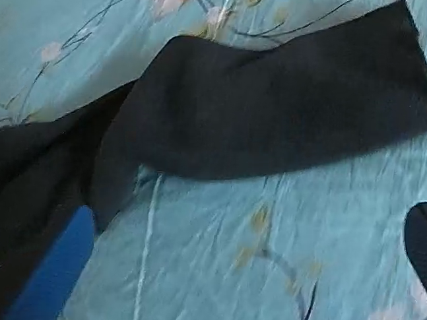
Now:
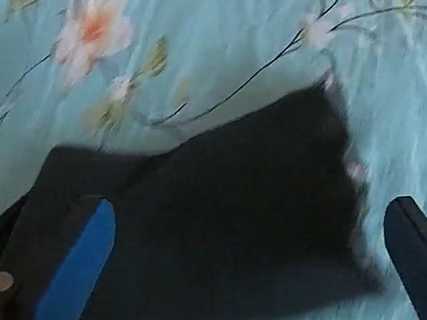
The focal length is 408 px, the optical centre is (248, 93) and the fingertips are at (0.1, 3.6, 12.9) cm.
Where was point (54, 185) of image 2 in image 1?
[166, 68]
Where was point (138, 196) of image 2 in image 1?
[244, 75]
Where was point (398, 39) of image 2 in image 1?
out of view
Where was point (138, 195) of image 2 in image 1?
[244, 74]
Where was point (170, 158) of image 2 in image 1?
[274, 52]
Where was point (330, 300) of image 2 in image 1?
[406, 136]
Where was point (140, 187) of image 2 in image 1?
[247, 68]
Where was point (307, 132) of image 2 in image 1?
[390, 28]
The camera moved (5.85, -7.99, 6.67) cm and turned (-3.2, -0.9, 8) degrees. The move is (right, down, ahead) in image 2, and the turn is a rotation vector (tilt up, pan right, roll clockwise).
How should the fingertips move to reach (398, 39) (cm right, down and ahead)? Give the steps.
Same point in image 1: out of view, so can't triangulate
Depth ≈ 19.1 cm
Right of the camera ≈ 7.4 cm
Down from the camera ≈ -2.6 cm
Offset = (right, down, depth) - fingertips = (7.4, -2.6, 19.1) - (0.1, 3.6, 12.9) = (7.3, -6.2, 6.2) cm
If I closed now, would that point be between the fingertips? no
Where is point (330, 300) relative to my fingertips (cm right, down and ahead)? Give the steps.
Same point in image 1: (406, 136)
Lens distortion: too large to triangulate
Depth ≈ 13.2 cm
Right of the camera ≈ 3.0 cm
Down from the camera ≈ 7.5 cm
Offset = (right, down, depth) - fingertips = (3.0, 7.5, 13.2) - (0.1, 3.6, 12.9) = (2.9, 3.9, 0.3) cm
If I closed now, would that point be between the fingertips? no
